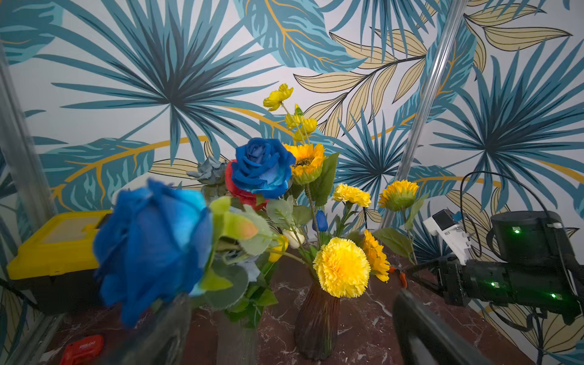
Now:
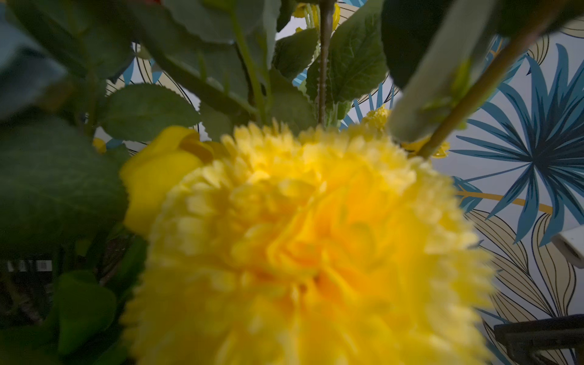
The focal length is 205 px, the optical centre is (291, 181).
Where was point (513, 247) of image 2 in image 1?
[480, 214]
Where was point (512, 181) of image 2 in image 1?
[474, 165]
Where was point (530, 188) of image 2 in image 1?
[486, 169]
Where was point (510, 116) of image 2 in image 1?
[467, 114]
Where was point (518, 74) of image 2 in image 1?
[468, 81]
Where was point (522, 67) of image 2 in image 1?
[470, 75]
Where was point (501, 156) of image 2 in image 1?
[465, 146]
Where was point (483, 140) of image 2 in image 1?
[451, 134]
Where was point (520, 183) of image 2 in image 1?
[479, 166]
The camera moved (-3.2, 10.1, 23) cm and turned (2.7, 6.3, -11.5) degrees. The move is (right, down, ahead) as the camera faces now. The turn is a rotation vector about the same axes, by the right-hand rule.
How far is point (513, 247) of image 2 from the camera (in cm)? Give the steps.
Same point in image 1: (480, 214)
Lens distortion: small
With the camera's turn undone = (480, 214) rotated by (-2.7, -6.3, 11.5) degrees = (434, 253)
Disparity in x = 434 - 513 = -79 px
Pixels from centre = 434 - 291 = 143 px
Depth = (focal length * move right - pixels from centre * move ahead) / disparity = (205 * (-3.2) - 143 * 23) / (-79) = (-656 - 3289) / (-79) = -3945 / (-79) = 49.9 cm
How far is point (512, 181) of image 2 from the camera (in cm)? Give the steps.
Same point in image 1: (474, 165)
Lens distortion: small
With the camera's turn undone = (474, 165) rotated by (-2.7, -6.3, 11.5) degrees = (436, 207)
Disparity in x = 436 - 512 = -76 px
Pixels from centre = 436 - 291 = 145 px
Depth = (focal length * move right - pixels from centre * move ahead) / disparity = (205 * (-3.2) - 145 * 23) / (-76) = (-656 - 3335) / (-76) = -3991 / (-76) = 52.5 cm
